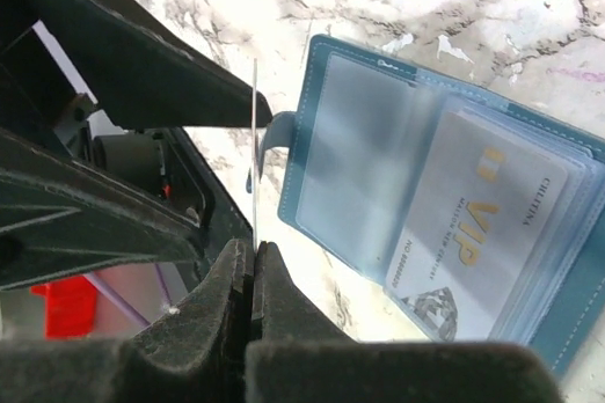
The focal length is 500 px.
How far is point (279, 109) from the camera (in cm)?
31.5
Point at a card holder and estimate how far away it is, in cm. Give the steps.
Position in the image: (403, 138)
Endpoints: (406, 314), (498, 95)
Span in pixels = sqrt((498 - 406)**2 + (314 - 95)**2) = 238 px
Real span ~ 10.0 cm
Depth = focal length * real span / span in pixels = 500 * 10.0 / 238 = 21.0 cm
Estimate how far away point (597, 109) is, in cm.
16.0
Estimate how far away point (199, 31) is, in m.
0.40
